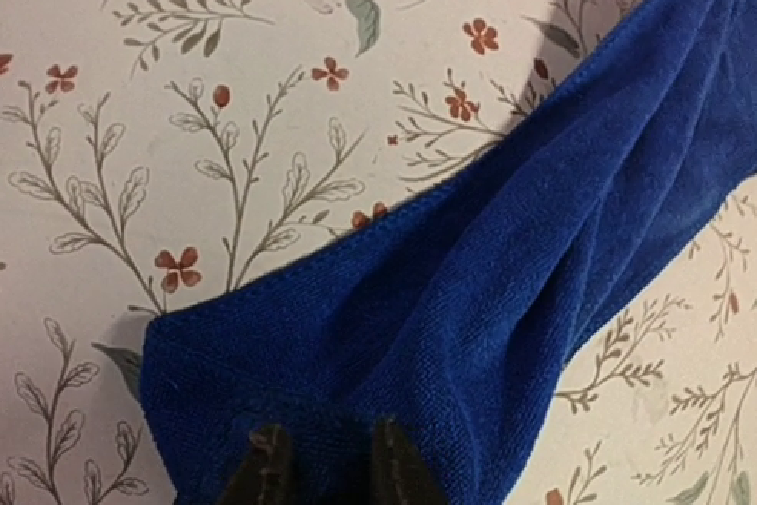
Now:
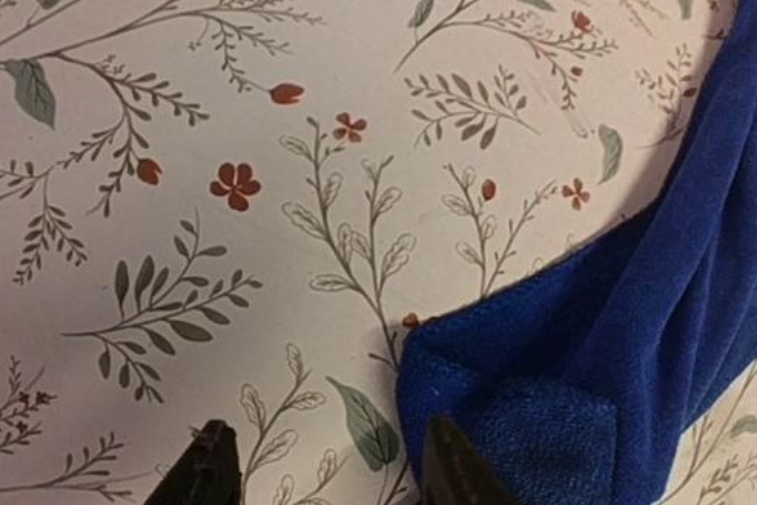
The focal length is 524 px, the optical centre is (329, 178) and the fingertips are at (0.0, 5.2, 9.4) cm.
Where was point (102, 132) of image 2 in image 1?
out of view
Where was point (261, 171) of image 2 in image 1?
out of view
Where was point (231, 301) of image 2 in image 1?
out of view
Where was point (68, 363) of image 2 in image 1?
out of view
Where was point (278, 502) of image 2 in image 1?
[91, 492]
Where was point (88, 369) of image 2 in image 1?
out of view
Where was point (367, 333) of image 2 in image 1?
[121, 286]
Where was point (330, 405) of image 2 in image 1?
[106, 374]
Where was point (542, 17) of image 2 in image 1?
out of view
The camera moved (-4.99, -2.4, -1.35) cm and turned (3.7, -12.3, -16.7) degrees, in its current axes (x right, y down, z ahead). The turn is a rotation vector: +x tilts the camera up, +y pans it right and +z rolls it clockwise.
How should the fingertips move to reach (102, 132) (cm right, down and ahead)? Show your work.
In image 1: out of view, so can't triangulate
Depth by eye ~ 17.7 cm
Right of the camera ~ -8.2 cm
Down from the camera ~ -1.6 cm
From the fingertips = (right, down, depth) - fingertips = (-8.2, -1.6, 17.7) - (0.0, 5.2, 9.4) = (-8.2, -6.8, 8.3) cm
Between the fingers? no
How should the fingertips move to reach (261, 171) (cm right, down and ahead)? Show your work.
In image 1: out of view, so can't triangulate
Depth by eye ~ 17.9 cm
Right of the camera = (x - centre x) * depth / focal length = (261 - 329) * 17.9 / 524 = -2.3 cm
Down from the camera = (y - centre y) * depth / focal length = (171 - 178) * 17.9 / 524 = -0.2 cm
From the fingertips = (right, down, depth) - fingertips = (-2.3, -0.2, 17.9) - (0.0, 5.2, 9.4) = (-2.3, -5.4, 8.5) cm
Between the fingers? no
